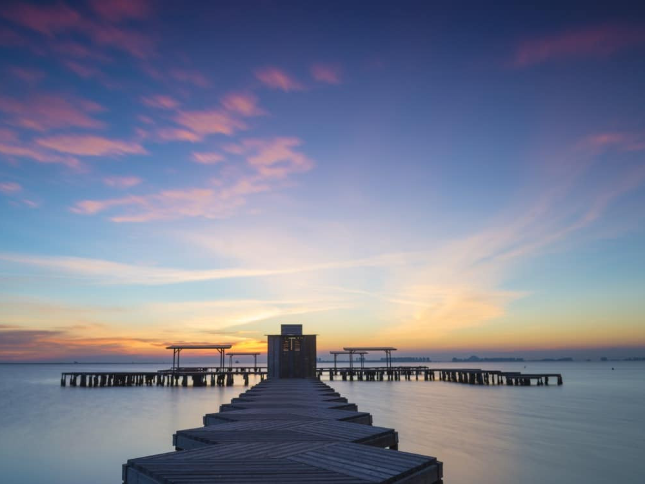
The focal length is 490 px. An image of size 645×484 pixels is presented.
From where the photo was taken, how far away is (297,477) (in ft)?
23.0

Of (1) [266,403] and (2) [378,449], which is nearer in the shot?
(2) [378,449]

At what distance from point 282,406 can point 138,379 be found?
6037cm

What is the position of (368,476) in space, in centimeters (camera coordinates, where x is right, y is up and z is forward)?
(66, -343, 714)

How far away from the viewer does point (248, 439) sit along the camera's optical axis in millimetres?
10203

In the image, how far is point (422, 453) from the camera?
19702mm

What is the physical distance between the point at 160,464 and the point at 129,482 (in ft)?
2.00

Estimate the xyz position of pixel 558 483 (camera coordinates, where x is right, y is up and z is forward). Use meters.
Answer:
(7.40, -7.63, 15.69)

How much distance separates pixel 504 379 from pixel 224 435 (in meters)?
77.5

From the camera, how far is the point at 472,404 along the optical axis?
38601mm

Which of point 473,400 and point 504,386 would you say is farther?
point 504,386

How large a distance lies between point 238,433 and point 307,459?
3181 mm

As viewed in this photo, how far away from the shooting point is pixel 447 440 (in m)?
22.6

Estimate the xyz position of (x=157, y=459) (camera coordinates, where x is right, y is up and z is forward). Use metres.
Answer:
(-2.74, -3.63, 8.01)

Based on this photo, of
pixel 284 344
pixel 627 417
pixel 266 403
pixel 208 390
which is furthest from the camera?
pixel 208 390

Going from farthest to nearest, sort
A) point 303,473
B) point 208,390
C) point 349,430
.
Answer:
point 208,390, point 349,430, point 303,473

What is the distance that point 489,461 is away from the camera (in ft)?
60.6

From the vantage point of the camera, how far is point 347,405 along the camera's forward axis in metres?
17.7

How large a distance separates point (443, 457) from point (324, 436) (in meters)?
10.3

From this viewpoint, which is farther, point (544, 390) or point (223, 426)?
point (544, 390)

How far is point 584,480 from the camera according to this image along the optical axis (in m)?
16.1

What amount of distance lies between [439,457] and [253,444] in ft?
38.5

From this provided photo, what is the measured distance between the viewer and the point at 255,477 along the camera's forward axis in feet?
22.9
